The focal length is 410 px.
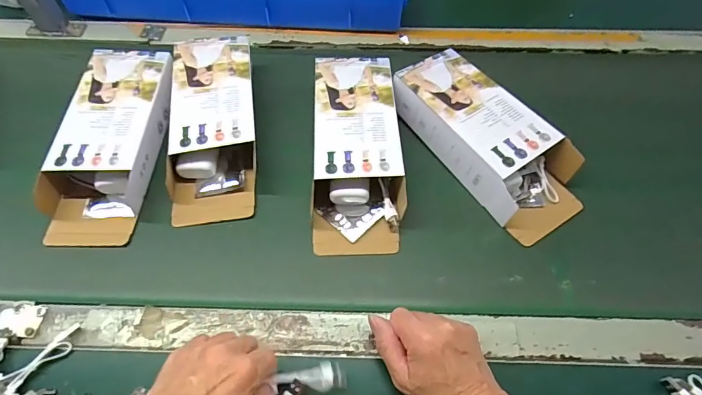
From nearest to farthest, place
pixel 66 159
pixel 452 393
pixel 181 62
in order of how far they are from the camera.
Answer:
pixel 452 393
pixel 66 159
pixel 181 62

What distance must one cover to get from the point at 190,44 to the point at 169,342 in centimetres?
37.3

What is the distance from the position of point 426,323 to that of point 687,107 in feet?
2.001

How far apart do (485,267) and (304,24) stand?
429mm

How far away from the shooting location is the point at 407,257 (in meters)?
0.440

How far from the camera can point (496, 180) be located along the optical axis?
0.445m

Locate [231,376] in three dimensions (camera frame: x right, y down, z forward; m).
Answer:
(-0.083, 0.125, 0.287)

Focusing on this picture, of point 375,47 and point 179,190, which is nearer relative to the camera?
point 179,190

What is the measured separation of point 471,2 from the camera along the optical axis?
760mm

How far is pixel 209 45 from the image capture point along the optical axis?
1.773 feet

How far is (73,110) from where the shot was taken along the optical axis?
0.479 metres

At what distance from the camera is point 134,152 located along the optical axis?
0.459 metres

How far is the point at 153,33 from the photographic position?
0.644 metres

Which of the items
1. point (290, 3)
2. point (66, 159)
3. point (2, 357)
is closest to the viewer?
point (2, 357)

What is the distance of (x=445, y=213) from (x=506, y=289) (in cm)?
10.2

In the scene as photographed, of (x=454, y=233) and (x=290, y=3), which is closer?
(x=454, y=233)

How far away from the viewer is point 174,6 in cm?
62.4

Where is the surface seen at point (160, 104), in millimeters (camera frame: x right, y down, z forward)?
(-235, -115, 508)

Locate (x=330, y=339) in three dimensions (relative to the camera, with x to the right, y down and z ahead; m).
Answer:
(-0.020, 0.137, 0.397)

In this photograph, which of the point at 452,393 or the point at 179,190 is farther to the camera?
the point at 179,190

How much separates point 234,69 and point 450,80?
0.272m

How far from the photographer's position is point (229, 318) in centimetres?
40.7

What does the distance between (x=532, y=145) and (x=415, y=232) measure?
16.4 cm
